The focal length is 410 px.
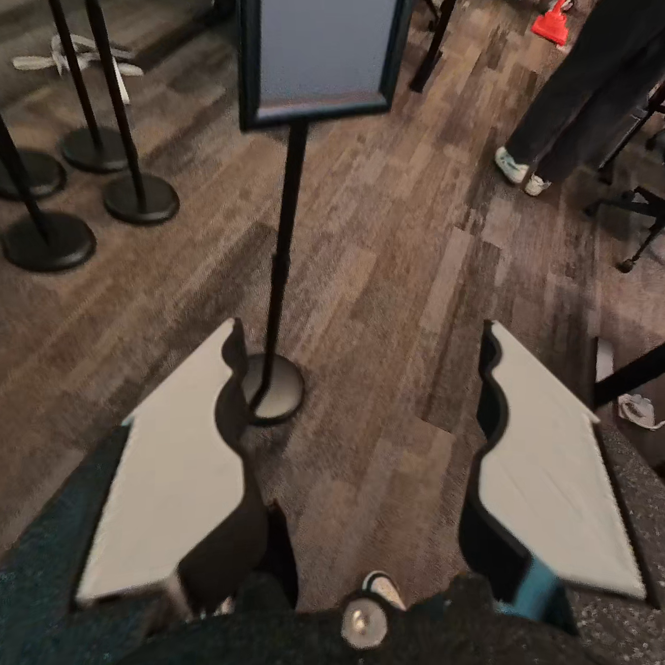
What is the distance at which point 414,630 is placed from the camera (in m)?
0.048

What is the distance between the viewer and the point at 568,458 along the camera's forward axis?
2.92 inches

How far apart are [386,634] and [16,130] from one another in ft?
7.022

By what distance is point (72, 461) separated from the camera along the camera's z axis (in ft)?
3.617

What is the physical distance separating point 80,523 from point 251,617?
0.037 metres

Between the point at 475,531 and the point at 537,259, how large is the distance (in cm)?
209.7

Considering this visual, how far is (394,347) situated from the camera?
1.476 metres

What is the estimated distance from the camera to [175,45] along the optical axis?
2.188 meters

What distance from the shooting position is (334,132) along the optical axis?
209.3 centimetres

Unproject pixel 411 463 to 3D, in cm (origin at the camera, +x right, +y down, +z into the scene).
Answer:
(26.0, 42.0, 125.1)

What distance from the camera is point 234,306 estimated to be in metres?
1.449

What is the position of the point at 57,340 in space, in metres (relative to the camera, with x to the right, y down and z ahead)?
(-0.785, 0.034, 1.275)

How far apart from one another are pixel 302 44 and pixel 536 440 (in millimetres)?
493

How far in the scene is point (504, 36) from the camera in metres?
3.217

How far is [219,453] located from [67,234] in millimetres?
1615

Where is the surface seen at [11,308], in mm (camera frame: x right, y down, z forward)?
(-926, -61, 1305)

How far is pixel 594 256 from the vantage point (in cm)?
199.7
